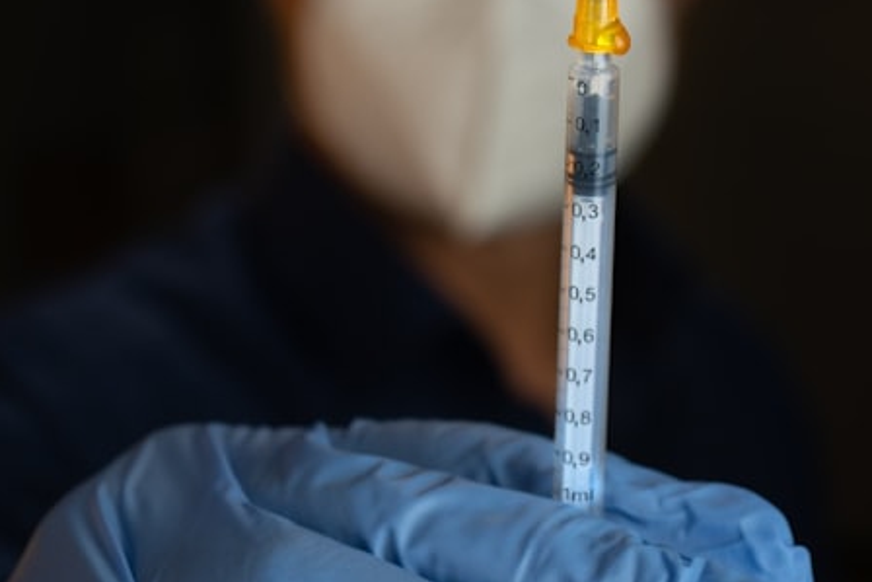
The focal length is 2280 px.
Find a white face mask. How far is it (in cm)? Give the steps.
Pixel: (464, 63)
Opposite edges: (292, 74), (674, 51)
Span in the image = √((674 - 292)² + (74 - 51)²) = 383 px
Real span ≈ 14.8 cm
Distance = focal length · real span / span in the image = 2280 · 14.8 / 383 = 88.1 cm
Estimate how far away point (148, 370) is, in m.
0.946
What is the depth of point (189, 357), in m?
0.967
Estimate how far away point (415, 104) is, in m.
0.892
